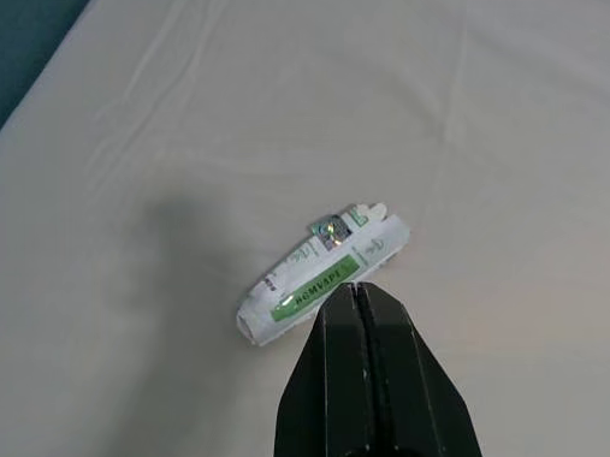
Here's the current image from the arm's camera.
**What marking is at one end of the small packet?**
It has a shiny, square holographic sticker with rainbow colours.

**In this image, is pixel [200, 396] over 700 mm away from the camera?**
No.

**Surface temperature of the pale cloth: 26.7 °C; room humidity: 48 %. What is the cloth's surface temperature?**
26.7 °C

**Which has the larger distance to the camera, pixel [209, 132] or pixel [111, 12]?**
pixel [111, 12]

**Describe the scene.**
A small crumpled white and green packet lies on a pale, slightly wrinkled cloth surface. Black gripper fingers reach in from the bottom edge, and a soft shadow falls on the left. A dark teal area shows in the top left corner.

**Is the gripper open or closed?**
It looks closed.

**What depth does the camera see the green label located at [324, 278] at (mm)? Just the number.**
318

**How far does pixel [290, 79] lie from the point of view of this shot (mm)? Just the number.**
411

